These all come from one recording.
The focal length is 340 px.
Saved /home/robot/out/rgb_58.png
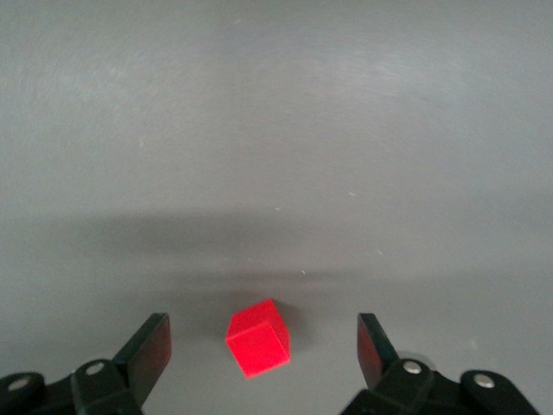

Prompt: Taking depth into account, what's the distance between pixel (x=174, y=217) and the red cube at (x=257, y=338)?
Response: 4.2 inches.

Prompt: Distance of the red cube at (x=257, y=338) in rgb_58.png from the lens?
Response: 8.7 inches.

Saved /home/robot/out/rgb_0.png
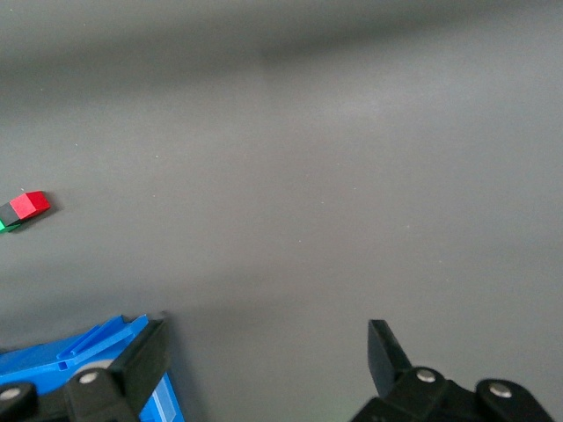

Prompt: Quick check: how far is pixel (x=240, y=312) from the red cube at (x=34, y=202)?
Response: 16.0 inches.

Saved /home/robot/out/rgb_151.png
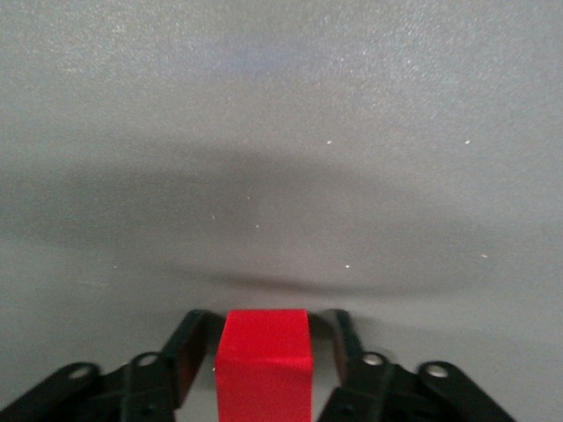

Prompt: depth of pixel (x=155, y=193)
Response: 5.4 inches.

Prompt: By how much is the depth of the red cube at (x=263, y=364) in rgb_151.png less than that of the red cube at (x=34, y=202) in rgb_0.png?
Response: 18.5 inches.

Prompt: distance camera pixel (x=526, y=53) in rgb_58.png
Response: 8.9 inches.

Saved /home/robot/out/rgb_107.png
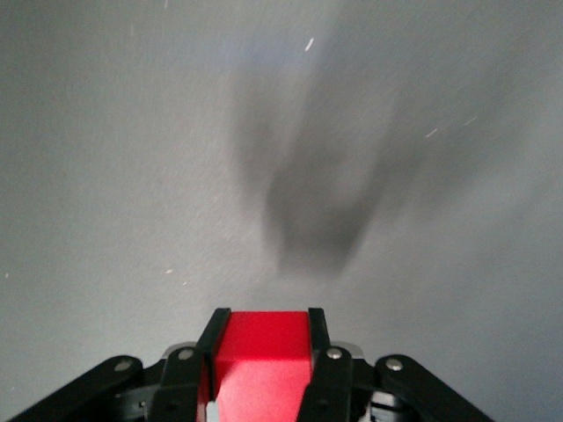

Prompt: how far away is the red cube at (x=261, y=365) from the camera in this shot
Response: 4.7 inches.

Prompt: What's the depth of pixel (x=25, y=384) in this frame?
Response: 9.7 inches.

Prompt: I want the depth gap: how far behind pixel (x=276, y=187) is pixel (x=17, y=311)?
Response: 1.7 inches.

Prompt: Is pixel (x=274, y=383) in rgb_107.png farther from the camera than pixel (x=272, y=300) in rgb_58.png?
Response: No.

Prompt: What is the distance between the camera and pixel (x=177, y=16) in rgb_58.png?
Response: 8.8 inches.

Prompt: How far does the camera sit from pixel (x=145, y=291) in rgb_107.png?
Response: 8.2 inches.

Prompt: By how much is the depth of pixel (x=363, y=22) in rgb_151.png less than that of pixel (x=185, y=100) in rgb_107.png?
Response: 1.4 inches.

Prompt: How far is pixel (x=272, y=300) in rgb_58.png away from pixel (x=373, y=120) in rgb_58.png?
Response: 6.0 inches.

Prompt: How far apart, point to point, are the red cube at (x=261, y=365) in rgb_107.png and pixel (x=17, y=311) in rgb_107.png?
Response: 7.5 inches.

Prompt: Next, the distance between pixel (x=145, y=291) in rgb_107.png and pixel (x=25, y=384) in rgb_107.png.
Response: 5.3 inches.

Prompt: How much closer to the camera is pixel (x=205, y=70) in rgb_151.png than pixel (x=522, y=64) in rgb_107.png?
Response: 0.8 inches.

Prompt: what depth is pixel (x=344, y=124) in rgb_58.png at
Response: 9.3 inches.

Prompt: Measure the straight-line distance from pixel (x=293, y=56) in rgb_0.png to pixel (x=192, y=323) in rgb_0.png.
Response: 20.0 inches.

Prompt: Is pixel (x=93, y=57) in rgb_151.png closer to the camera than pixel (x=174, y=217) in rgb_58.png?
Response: Yes.

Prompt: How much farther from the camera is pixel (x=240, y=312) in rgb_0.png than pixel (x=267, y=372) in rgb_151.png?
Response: 20.3 inches.

